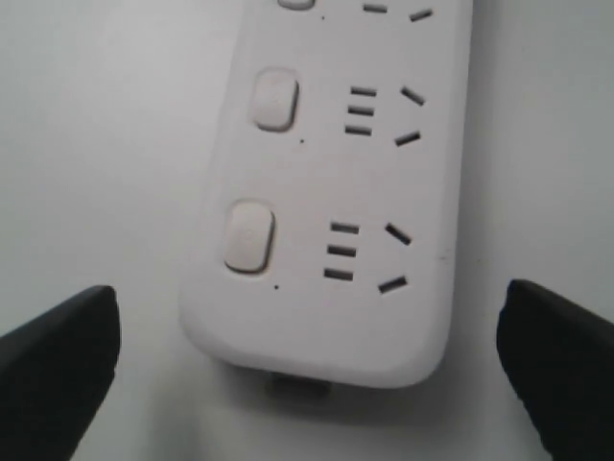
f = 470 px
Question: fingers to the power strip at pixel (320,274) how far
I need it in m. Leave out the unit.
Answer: 0.015

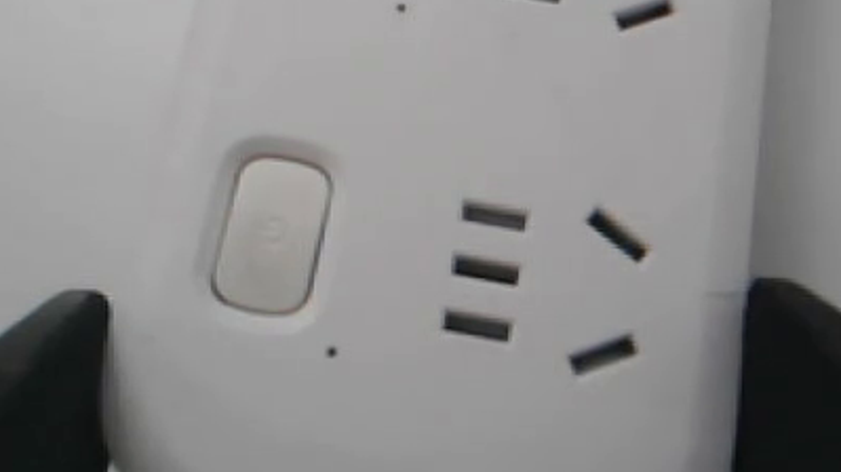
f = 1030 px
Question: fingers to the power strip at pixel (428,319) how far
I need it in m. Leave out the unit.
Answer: 0.013

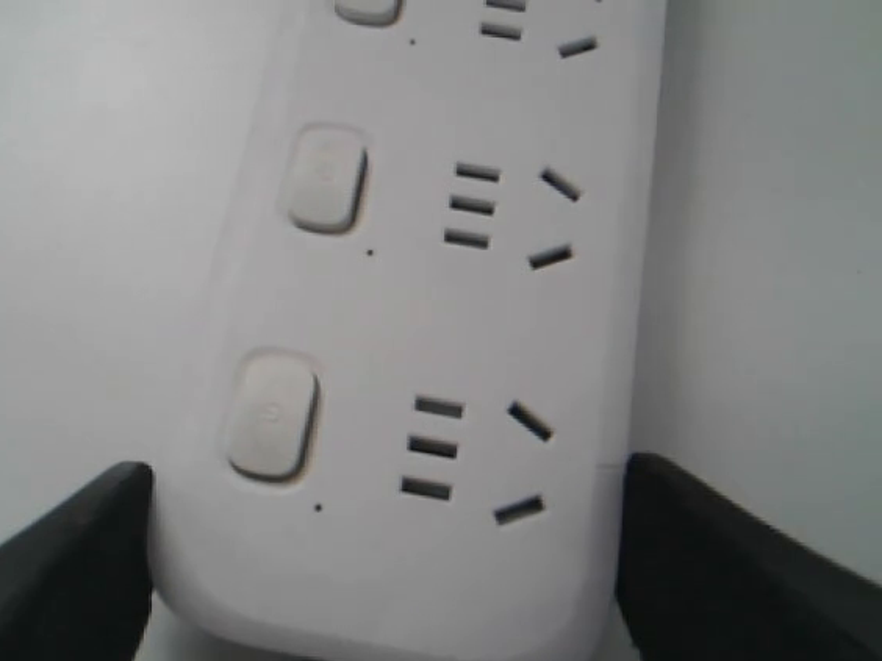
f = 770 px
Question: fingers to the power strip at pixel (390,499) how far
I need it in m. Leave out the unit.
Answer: 0.012

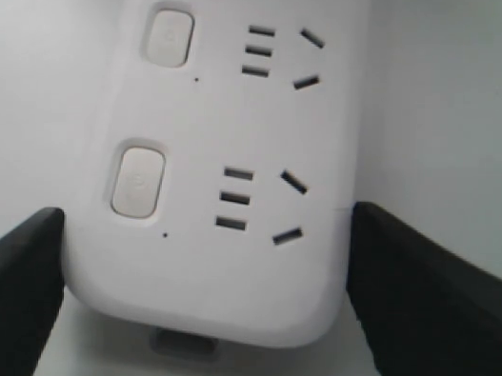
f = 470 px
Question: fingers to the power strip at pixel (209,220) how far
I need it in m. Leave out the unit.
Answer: 0.013

